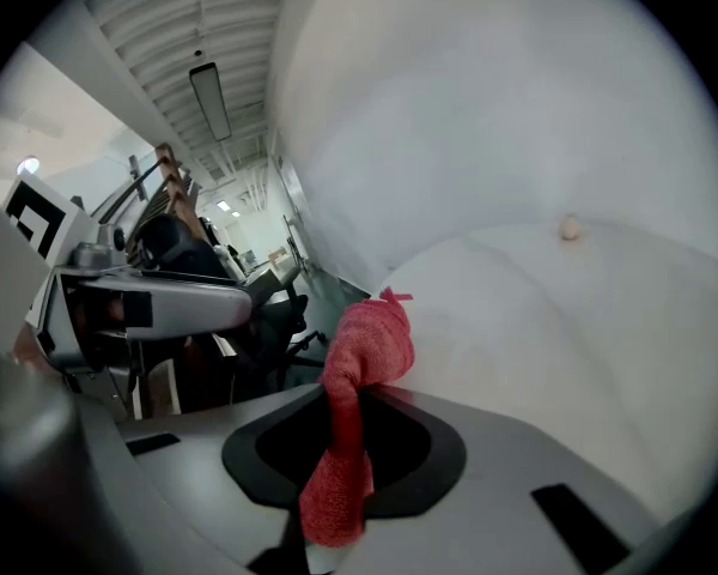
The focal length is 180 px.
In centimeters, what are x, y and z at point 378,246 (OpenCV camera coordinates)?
(12.7, -26.5, 113.6)

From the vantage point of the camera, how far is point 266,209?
438.6 centimetres

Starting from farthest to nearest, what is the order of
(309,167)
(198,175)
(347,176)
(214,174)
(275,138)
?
(214,174)
(198,175)
(275,138)
(309,167)
(347,176)

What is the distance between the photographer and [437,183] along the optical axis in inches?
22.56

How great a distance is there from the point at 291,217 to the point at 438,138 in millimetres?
3220

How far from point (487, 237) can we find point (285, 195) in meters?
3.275

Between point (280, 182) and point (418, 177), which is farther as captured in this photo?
point (280, 182)

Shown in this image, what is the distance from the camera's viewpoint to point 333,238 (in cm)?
181.8

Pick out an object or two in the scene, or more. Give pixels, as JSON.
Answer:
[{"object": "cloth", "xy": [363, 359]}, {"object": "tabletop", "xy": [592, 332]}]

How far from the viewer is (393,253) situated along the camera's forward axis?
1.032 m

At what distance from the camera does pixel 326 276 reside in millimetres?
2807

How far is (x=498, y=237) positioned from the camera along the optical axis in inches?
11.20

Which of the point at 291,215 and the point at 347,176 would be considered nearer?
the point at 347,176

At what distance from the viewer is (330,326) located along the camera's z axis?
5.118ft

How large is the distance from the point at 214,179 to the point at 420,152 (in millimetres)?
3958

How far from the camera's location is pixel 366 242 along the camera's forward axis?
1.247m

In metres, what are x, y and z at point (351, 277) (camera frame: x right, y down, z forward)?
(-0.083, -0.109, 1.915)

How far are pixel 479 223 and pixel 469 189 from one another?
112 millimetres
